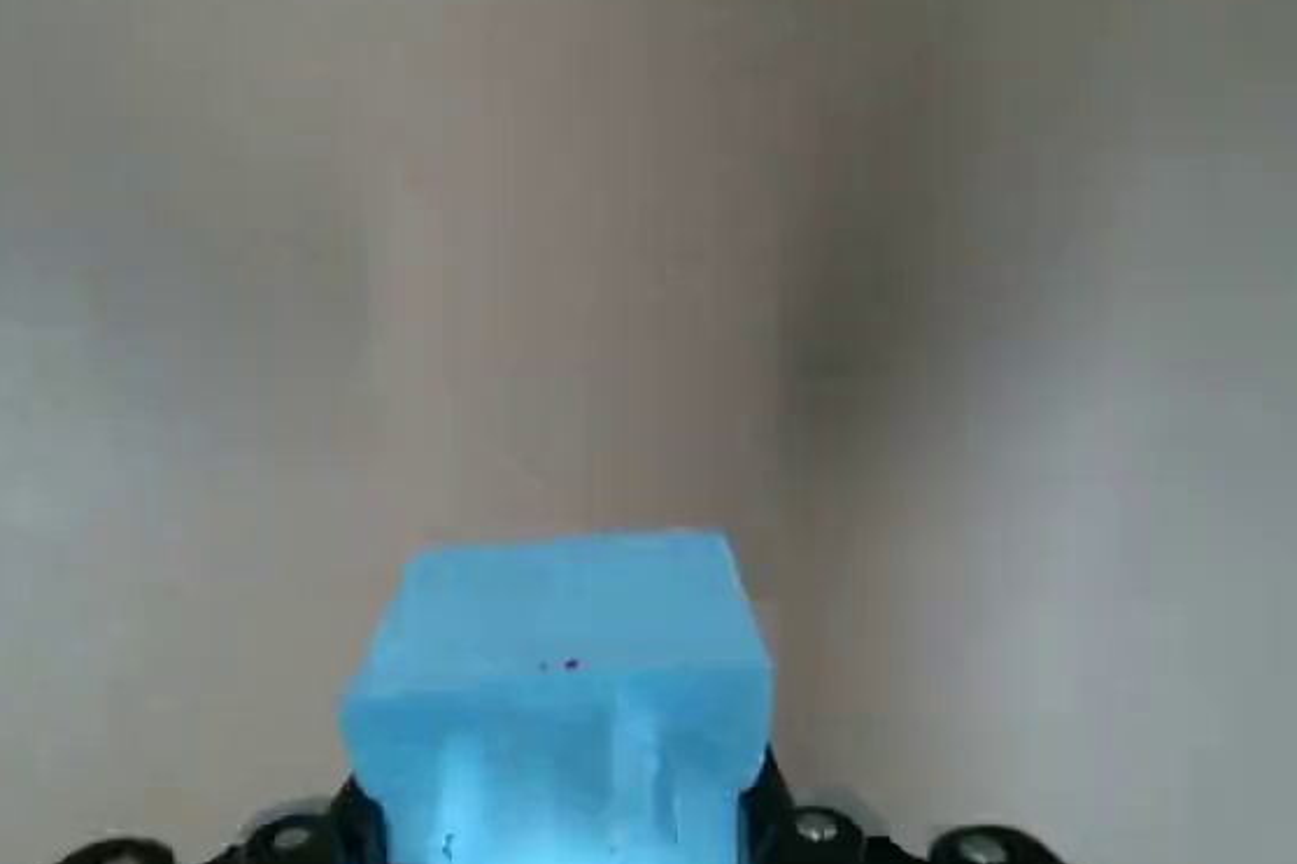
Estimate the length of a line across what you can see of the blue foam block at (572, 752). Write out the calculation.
Actual span ~ 5.5 cm
Edge pixels: (350, 752), (762, 752)
Apparent span = 762 - 350 = 412 px
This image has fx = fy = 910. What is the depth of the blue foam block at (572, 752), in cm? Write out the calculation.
Distance = focal length * actual span / apparent span = 910 * 5.5 / 412 = 12.1 cm
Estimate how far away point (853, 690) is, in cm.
28.8
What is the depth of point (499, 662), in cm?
12.4
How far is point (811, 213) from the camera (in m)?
0.264
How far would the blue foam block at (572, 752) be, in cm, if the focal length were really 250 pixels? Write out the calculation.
Distance = focal length * actual span / apparent span = 250 * 5.5 / 412 = 3.3 cm
